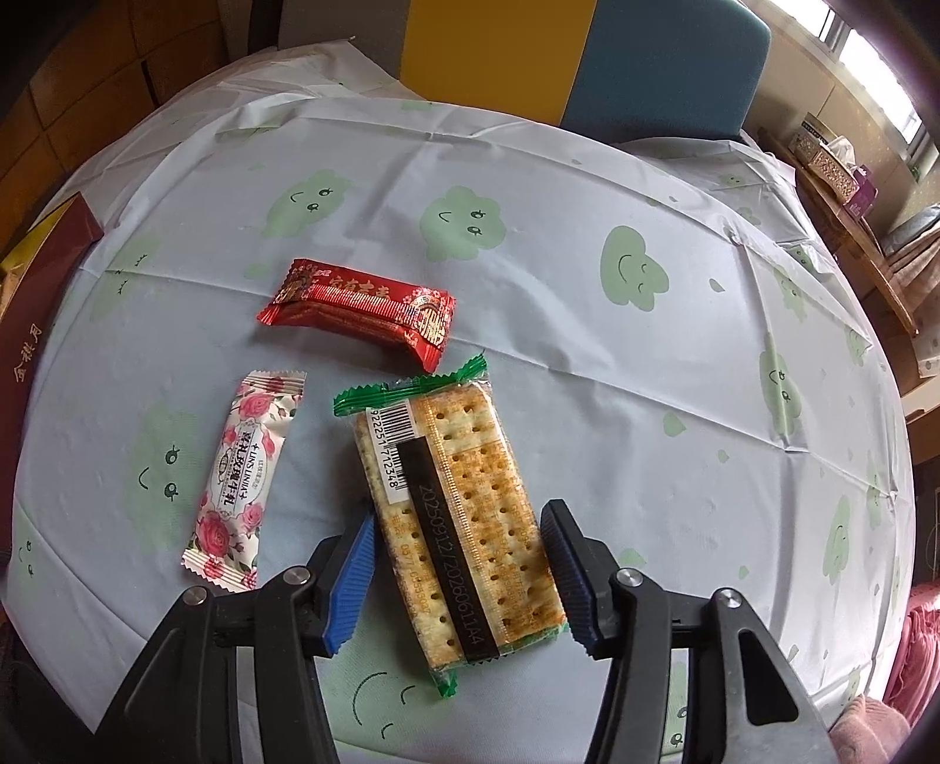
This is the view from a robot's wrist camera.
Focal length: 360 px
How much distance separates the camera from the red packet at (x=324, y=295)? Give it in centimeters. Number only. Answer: 13.0
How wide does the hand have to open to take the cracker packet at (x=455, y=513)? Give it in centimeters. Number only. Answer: 4.5
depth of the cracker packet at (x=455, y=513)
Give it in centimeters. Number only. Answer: 10.5
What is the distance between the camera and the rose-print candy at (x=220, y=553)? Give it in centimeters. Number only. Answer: 9.7
